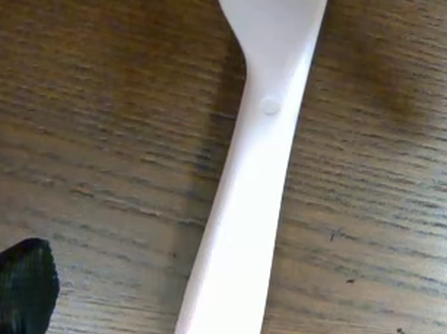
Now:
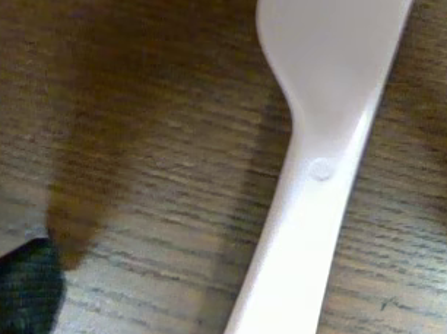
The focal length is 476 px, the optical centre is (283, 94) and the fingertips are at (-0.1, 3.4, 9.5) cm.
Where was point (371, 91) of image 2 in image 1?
[308, 39]
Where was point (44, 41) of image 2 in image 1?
[40, 3]
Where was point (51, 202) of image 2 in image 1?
[45, 145]
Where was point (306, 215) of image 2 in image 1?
[259, 155]
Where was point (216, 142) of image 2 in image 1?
[185, 89]
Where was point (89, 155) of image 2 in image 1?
[78, 102]
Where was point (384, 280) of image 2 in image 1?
[332, 213]
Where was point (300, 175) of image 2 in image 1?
[254, 119]
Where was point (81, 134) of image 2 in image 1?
[71, 84]
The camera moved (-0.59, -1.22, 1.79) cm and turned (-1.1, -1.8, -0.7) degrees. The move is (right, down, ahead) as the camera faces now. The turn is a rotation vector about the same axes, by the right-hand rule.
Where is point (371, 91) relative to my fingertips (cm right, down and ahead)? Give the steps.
Match in image 1: (308, 39)
Lens distortion: small
With the camera's turn undone = (308, 39) rotated by (1.1, 1.8, 0.7) degrees = (324, 30)
Disparity in y = 30 - 91 = -61 px
Pixels from centre = 30 - 94 = -64 px
Depth = (focal length * move down - pixels from centre * move ahead) / disparity = (476 * (-1.22) - (-64) * 1.79) / (-61) = (-580.72 - (-114.56)) / (-61) = -466.16 / (-61) = 7.6 cm
Right of the camera = (x - centre x) * depth / focal length = (371 - 283) * 7.6 / 476 = 1.4 cm
Down from the camera = (y - centre y) * depth / focal length = (91 - 94) * 7.6 / 476 = 0.0 cm
From the fingertips = (right, down, depth) - fingertips = (1.4, 0.0, 7.6) - (-0.1, 3.4, 9.5) = (1.5, -3.4, -1.9) cm
If I closed now, would that point be between the fingertips? no
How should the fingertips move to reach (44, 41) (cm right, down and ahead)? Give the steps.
Match in image 1: (40, 3)
Lens distortion: small
With the camera's turn undone = (40, 3) rotated by (1.1, 1.8, 0.7) degrees = (59, -8)
Disparity in y = -8 - 41 = -49 px
Pixels from centre = -8 - 94 = -102 px
Depth = (focal length * move down - pixels from centre * move ahead) / disparity = (476 * (-1.22) - (-102) * 1.79) / (-49) = (-580.72 - (-182.58)) / (-49) = -398.14 / (-49) = 8.1 cm
Right of the camera = (x - centre x) * depth / focal length = (44 - 283) * 8.1 / 476 = -4.1 cm
Down from the camera = (y - centre y) * depth / focal length = (41 - 94) * 8.1 / 476 = -0.9 cm
From the fingertips = (right, down, depth) - fingertips = (-4.1, -0.9, 8.1) - (-0.1, 3.4, 9.5) = (-4.0, -4.3, -1.4) cm
If I closed now, would that point be between the fingertips? no
